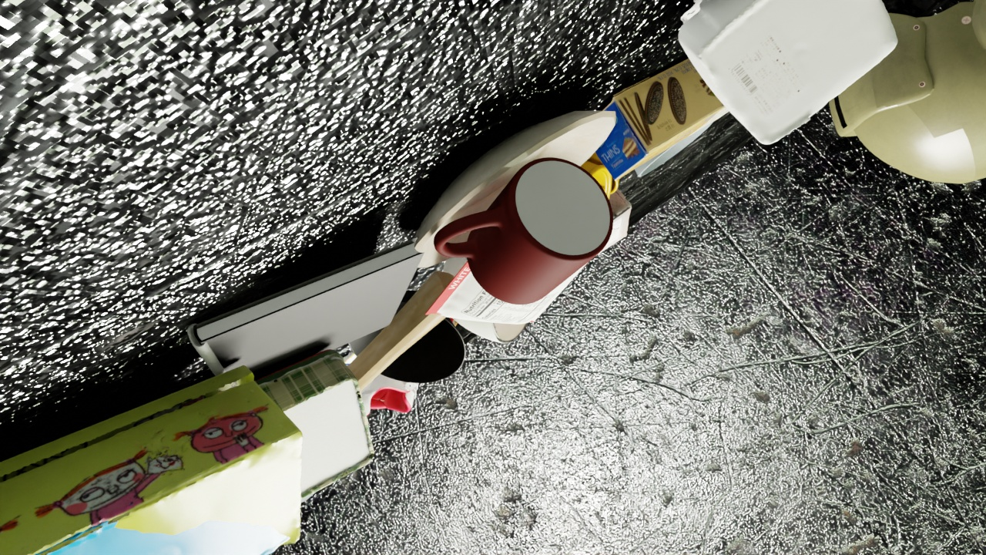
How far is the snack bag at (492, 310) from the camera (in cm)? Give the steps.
Opposite edges: (444, 271), (625, 230)
True size ≈ 16.1 cm
Size in pixels = sqrt((625 - 444)^2 + (271 - 230)^2) = 186 px
Focal length ≈ 710 px
Distance = focal length * true size / size in pixels = 710 * 16.1 / 186 = 61.5 cm
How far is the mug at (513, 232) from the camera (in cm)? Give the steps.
Opposite edges: (474, 278), (599, 184)
True size ≈ 10.4 cm
Size in pixels = sqrt((599 - 474)^2 + (278 - 184)^2) = 156 px
Distance = focal length * true size / size in pixels = 710 * 10.4 / 156 = 47.3 cm
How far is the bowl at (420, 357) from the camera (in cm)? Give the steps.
Opposite edges: (355, 354), (460, 334)
True size ≈ 11.2 cm
Size in pixels = sqrt((460 - 355)^2 + (354 - 334)^2) = 107 px
Distance = focal length * true size / size in pixels = 710 * 11.2 / 107 = 74.3 cm
